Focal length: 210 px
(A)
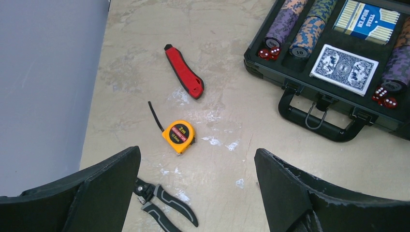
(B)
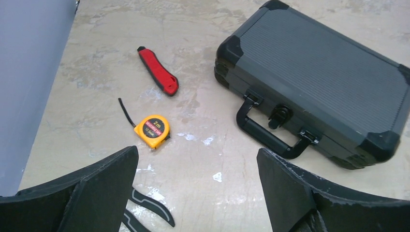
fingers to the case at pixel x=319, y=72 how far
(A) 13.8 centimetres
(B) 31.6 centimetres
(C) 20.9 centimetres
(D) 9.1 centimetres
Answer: B
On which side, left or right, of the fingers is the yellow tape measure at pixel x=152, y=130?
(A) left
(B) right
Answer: A
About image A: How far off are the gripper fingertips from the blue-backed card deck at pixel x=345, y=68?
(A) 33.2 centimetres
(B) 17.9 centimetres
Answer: A
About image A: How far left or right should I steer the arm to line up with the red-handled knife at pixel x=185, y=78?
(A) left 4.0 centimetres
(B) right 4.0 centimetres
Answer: A
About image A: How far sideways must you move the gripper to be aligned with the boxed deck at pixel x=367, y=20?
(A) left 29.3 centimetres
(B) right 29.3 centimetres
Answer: B
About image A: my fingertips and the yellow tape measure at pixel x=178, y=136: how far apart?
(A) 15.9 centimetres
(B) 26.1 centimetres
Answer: B
